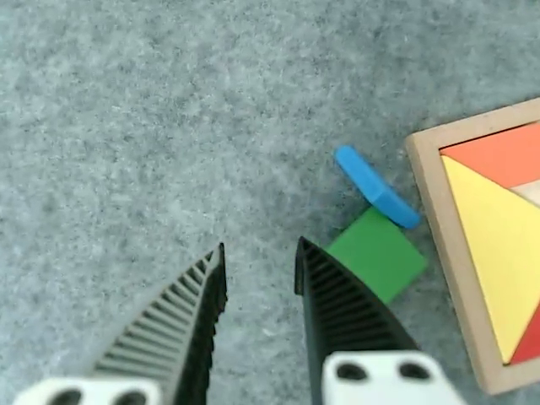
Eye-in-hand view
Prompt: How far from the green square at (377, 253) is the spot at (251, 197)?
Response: About 6.1cm apart.

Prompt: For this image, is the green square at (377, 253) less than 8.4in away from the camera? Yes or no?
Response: yes

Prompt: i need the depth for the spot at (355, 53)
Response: That's 18.3cm.

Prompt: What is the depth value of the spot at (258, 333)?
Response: Somewhere near 17.5cm.

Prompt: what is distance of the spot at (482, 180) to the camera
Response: The depth is 17.1cm.

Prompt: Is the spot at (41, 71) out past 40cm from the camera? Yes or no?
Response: no

